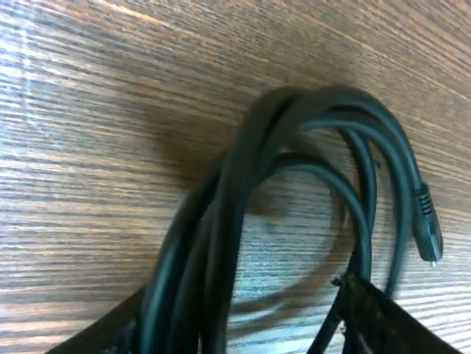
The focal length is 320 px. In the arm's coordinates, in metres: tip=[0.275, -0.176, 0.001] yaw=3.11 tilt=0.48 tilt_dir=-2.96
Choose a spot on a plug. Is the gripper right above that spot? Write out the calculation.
Plug: pixel (427, 230)
Where the gripper would land: (244, 263)
Error right in the image ≈ 0.083 m
Error up in the image ≈ -0.004 m
Image right, in the arm's axes = (cos(yaw), sin(yaw)) = (cos(3.11), sin(3.11)) = (-1.000, 0.032)
Image up, in the arm's axes = (-sin(yaw), cos(yaw)) = (-0.032, -1.000)
Move = error right × image right + error up × image up = 0.083 × (-1.000, 0.032) + (-0.004) × (-0.032, -1.000) = (-0.083, 0.007) m
Target = tip + move = (0.275, -0.176) + (-0.083, 0.007) = (0.192, -0.169) m
Length of the move = √((-0.083)² + 0.007²) = 0.083 m
Lined up (within 0.02 m)? 0.083 ≥ 0.02, so no
